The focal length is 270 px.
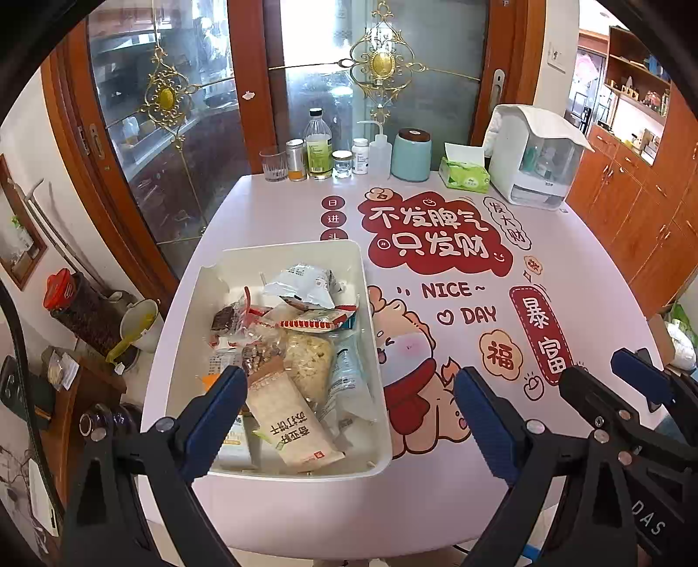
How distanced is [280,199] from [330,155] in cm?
18.0

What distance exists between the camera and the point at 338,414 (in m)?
0.280

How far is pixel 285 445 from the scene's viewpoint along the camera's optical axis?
0.814 ft

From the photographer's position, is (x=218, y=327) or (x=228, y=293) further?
(x=228, y=293)

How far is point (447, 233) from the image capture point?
54.8 cm

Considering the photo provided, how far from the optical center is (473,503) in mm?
235

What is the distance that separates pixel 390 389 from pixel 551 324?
1.113 ft

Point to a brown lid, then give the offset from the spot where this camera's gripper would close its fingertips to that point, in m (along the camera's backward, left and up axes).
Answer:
(415, 135), offset (-0.470, -0.180, 0.457)

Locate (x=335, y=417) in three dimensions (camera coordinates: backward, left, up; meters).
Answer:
(-0.277, 0.013, -0.136)

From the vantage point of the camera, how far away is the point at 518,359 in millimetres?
360

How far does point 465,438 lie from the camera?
293mm

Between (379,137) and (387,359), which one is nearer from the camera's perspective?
(387,359)

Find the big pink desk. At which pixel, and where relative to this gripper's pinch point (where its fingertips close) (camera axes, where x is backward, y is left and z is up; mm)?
(271, 218), offset (-450, 174, 212)

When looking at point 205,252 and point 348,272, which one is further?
point 205,252

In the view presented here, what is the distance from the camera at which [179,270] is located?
110.8cm

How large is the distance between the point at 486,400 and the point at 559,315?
495 mm

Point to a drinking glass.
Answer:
(274, 165)

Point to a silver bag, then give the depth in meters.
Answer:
(303,285), 0.344 meters

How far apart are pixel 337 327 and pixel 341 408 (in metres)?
0.100

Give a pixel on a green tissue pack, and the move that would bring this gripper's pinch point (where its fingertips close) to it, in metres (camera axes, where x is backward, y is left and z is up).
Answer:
(463, 174), offset (-0.504, -0.320, 0.367)

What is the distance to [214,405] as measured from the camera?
80 mm

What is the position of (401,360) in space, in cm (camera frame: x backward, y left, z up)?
(-36.9, -7.7, -9.2)
